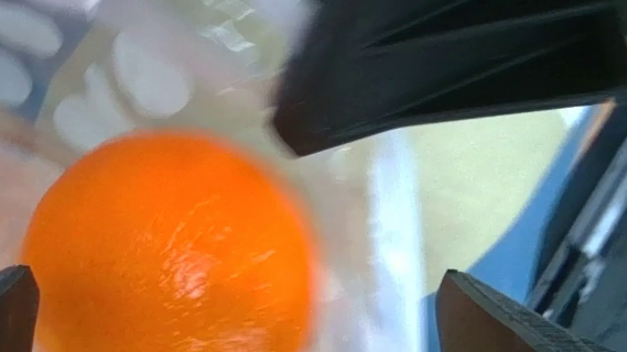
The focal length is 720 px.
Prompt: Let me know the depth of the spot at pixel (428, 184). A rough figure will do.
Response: approx. 0.30 m

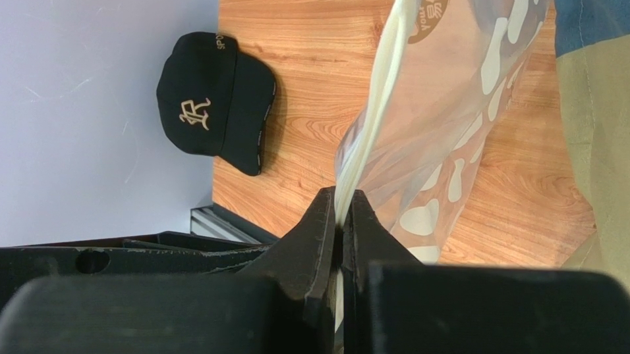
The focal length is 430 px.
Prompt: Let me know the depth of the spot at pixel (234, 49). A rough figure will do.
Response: approx. 0.62 m

